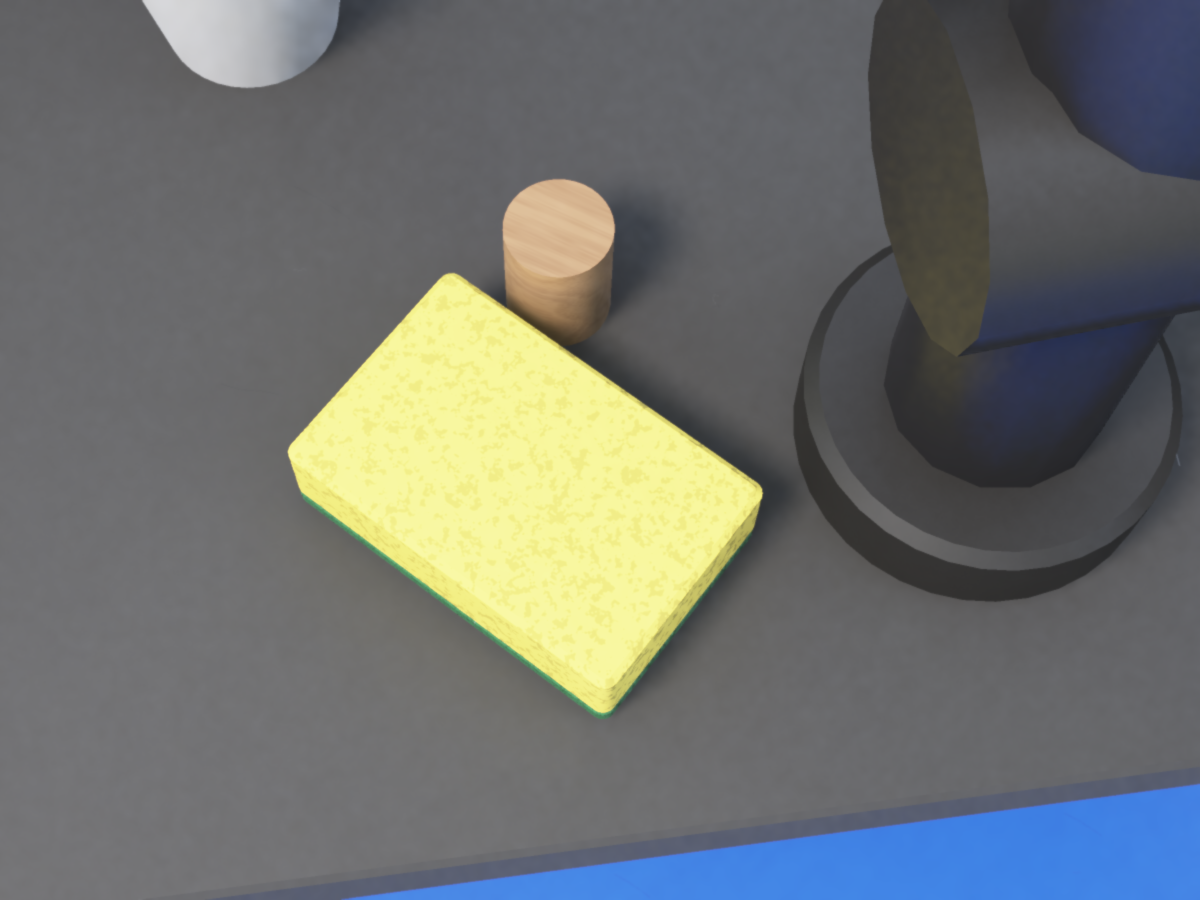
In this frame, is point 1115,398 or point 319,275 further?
point 319,275

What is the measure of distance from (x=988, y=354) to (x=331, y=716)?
0.210 meters

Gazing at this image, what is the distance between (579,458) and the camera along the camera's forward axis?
0.551 meters

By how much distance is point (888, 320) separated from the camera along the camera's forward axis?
569 millimetres

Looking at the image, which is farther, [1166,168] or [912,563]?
[912,563]

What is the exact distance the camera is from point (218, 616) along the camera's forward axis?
0.567 meters

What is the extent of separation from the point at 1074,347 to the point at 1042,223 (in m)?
0.074

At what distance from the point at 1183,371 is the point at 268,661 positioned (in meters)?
0.289

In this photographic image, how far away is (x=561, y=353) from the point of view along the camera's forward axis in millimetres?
564

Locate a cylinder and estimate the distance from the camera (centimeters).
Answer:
(559,259), 56.4 centimeters

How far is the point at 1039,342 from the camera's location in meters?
0.468

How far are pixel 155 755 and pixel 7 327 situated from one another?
14.4 cm

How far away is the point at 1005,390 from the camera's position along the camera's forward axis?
0.496 m

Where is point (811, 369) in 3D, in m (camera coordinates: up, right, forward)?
(0.023, 0.061, 0.565)

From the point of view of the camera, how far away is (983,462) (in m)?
0.535

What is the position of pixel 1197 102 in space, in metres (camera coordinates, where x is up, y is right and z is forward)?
(0.067, 0.115, 0.380)

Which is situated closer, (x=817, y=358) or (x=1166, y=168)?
(x=1166, y=168)

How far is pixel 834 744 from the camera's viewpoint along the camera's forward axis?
55.6cm
